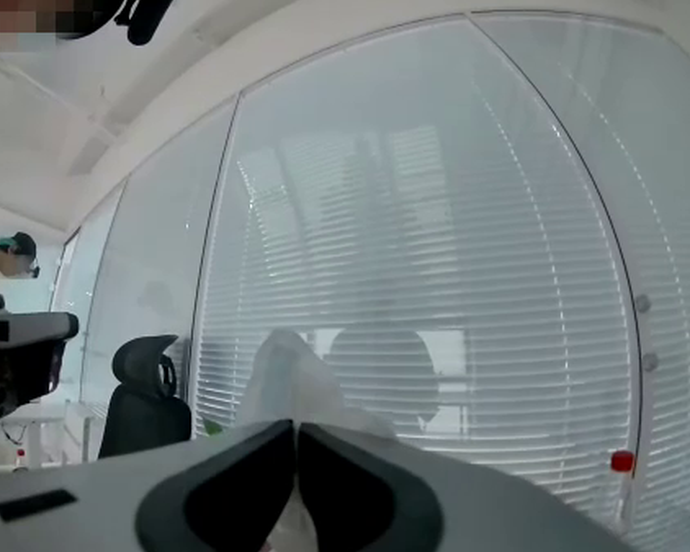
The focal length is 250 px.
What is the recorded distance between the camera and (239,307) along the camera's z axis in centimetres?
64.8

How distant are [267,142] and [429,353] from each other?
86.1 cm

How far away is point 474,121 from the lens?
0.592m

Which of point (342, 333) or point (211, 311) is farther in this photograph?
point (211, 311)

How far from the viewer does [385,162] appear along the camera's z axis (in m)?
0.643

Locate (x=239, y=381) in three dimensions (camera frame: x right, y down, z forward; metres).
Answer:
(-0.276, 0.278, 0.576)

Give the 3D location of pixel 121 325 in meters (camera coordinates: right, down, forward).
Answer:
(-0.996, 0.202, 0.828)

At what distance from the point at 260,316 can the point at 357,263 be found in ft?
0.937

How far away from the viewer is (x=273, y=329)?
0.594 m

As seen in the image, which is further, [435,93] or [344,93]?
[344,93]

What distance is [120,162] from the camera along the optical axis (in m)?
1.576

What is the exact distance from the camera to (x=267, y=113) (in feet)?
2.960

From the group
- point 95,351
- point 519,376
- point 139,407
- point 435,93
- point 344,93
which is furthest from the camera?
point 95,351

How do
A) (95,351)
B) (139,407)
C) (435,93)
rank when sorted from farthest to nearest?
(95,351) → (435,93) → (139,407)

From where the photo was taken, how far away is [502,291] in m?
0.462

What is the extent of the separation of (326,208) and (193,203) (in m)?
0.603

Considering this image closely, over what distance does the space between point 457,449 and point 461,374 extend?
0.478 feet

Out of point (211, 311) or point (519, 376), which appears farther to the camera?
point (211, 311)

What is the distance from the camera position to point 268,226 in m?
0.704

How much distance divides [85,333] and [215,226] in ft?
3.969

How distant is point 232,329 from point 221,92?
4.440 feet

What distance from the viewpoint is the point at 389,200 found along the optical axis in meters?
0.605

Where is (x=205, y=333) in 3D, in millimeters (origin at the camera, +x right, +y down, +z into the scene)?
(-423, 171, 660)
